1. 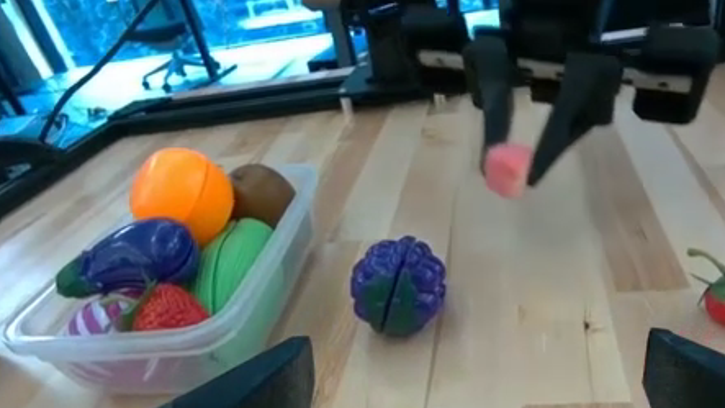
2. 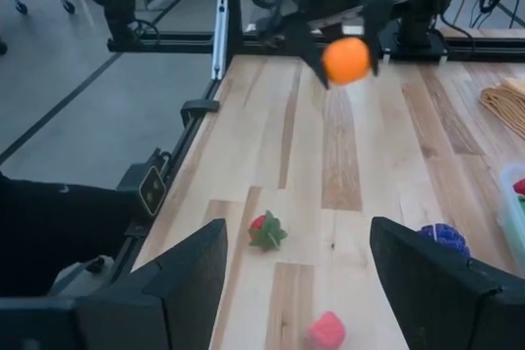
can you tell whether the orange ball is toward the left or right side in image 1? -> left
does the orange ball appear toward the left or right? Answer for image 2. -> right
